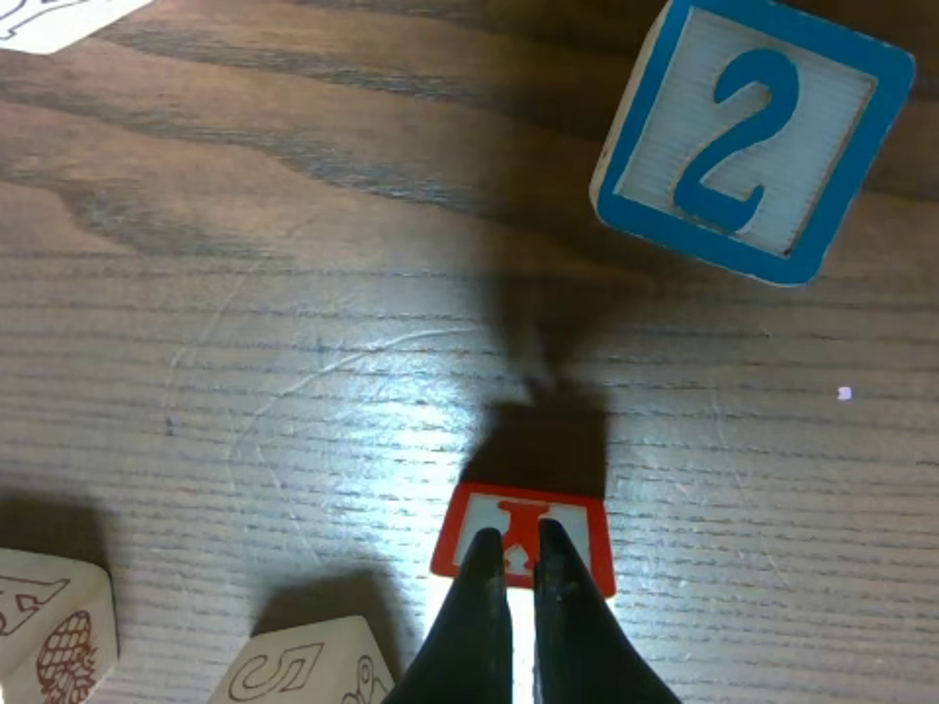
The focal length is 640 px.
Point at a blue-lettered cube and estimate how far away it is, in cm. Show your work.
Location: (767, 94)
Edges: (626, 89), (864, 178)
Span in the image = sqrt((864 - 626)^2 + (178 - 89)^2) = 254 px
True span: about 3.1 cm
Depth = focal length * true span / span in the image = 640 * 3.1 / 254 = 7.8 cm
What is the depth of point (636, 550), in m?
0.13
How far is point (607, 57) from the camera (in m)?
0.10
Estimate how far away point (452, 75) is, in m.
0.10
